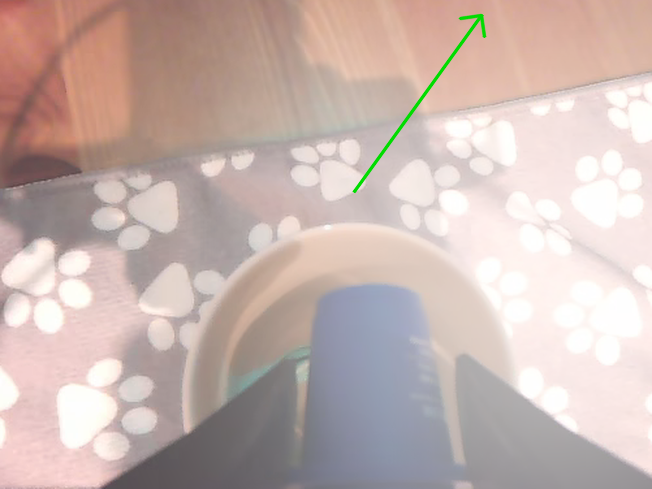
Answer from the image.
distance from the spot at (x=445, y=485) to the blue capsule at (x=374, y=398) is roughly 0.020 m
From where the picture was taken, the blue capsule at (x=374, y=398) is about 0.107 m away.
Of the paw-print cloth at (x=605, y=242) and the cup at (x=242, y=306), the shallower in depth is the cup.
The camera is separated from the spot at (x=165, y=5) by 0.249 m.
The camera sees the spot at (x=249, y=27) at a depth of 0.251 m.
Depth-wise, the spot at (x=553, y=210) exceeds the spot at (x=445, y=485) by 0.136 m.
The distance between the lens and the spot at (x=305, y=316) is 0.208 m.
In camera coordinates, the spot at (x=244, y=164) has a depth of 0.229 m.
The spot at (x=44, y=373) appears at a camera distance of 0.206 m.
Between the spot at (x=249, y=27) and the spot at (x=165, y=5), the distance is 0.035 m.
